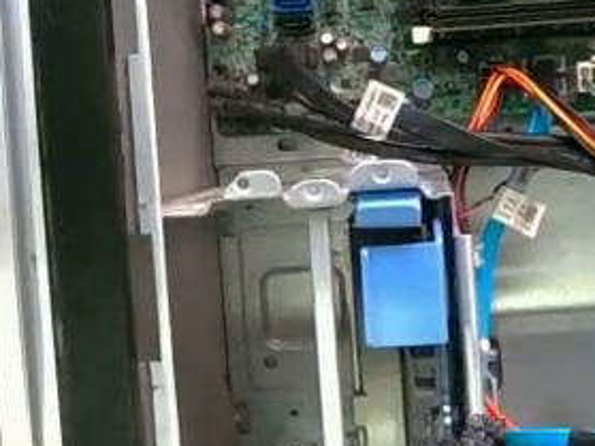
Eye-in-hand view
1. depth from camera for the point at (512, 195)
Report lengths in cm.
31 centimeters
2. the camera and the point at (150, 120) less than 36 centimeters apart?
yes
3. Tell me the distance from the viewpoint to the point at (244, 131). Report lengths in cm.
36 centimeters
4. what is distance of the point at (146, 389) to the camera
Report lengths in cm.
22 centimeters
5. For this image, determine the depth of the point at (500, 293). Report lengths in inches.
15 inches
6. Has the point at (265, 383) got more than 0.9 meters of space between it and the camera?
no
